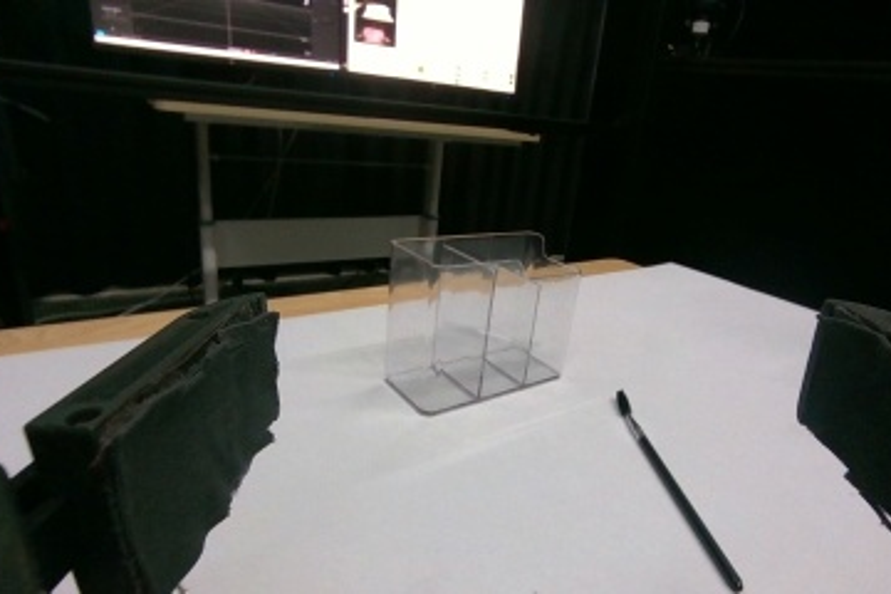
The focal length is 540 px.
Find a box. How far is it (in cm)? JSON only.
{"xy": [483, 320], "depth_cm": 34.5}
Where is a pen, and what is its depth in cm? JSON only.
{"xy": [679, 491], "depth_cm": 29.8}
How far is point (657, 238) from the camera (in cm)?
163.0
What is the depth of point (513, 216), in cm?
273.1
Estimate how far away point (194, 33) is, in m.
1.39
